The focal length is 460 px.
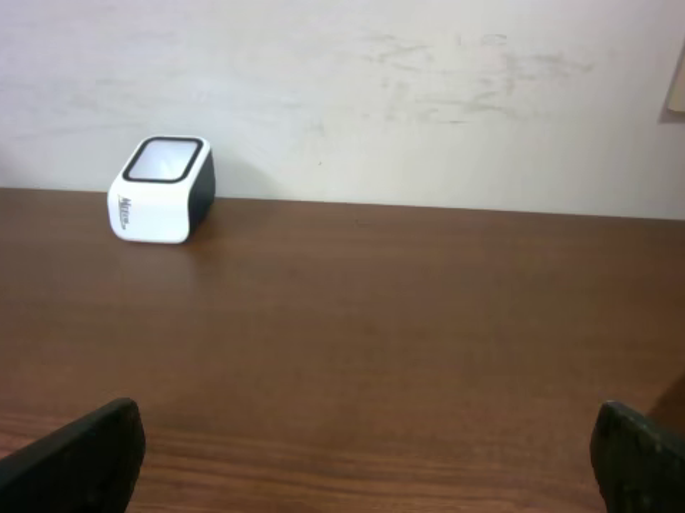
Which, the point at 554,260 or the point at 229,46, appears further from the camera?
the point at 229,46

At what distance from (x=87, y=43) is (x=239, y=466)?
1.792ft

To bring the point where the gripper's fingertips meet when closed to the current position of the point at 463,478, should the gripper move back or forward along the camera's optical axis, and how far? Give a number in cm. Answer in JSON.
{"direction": "forward", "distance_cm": 17.7}

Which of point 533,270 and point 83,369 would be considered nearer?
point 83,369

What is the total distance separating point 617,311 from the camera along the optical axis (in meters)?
0.419

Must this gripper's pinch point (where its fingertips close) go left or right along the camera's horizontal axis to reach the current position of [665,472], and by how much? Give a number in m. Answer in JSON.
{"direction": "right", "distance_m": 0.047}

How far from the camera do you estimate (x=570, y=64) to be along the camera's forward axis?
52.9 centimetres

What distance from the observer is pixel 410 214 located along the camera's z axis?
0.607 meters

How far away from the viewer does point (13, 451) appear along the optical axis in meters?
0.292

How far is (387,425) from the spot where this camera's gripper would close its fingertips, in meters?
0.227

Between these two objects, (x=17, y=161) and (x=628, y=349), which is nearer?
(x=628, y=349)

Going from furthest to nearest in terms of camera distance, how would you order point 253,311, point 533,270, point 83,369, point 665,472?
point 533,270, point 253,311, point 83,369, point 665,472

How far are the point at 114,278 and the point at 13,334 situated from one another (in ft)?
0.320

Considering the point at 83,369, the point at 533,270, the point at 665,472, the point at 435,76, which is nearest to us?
the point at 665,472

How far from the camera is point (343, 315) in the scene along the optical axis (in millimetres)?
413

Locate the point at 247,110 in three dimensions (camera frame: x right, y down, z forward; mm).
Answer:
(-120, -186, 595)

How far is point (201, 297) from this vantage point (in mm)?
438

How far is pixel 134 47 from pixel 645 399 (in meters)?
0.644

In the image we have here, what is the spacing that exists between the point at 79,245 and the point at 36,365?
201 mm

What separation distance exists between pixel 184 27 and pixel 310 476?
519 millimetres

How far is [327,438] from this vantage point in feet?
0.976

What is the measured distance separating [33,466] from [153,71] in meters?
0.608

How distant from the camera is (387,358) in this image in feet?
1.194

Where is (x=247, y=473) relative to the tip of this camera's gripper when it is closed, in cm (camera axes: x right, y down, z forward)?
(-6.0, 9.4, 18.1)

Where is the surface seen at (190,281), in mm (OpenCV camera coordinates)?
(-148, 24, 460)

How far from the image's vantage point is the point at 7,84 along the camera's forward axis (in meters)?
0.611

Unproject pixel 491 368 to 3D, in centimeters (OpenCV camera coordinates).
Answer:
(11.6, 8.7, 35.4)
